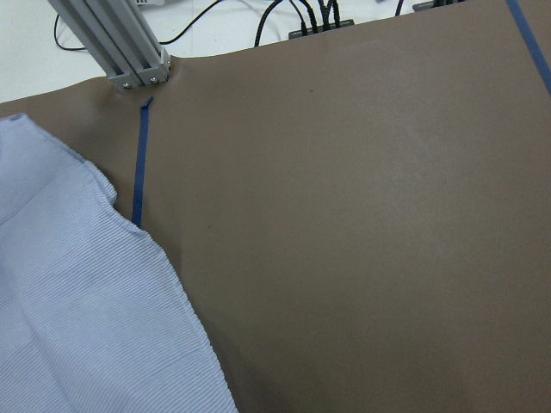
**In this picture, how far from the camera is the spot at pixel (x=6, y=353) (mm)? Format: JSON**
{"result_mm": 349}

**Could you estimate how far the spot at pixel (x=496, y=67) is from the camera (mm)? Format: JSON**
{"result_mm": 379}

**Find the depth of the spot at pixel (x=501, y=385). In mm, please. Format: JSON**
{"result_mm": 271}

**How far is the spot at pixel (x=496, y=67) to the spot at pixel (x=6, y=353) (mm)? Format: JSON**
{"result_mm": 520}

**How long would a straight line from the spot at pixel (x=438, y=375) to the spot at pixel (x=50, y=355) be (mm)? Format: JSON**
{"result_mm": 314}

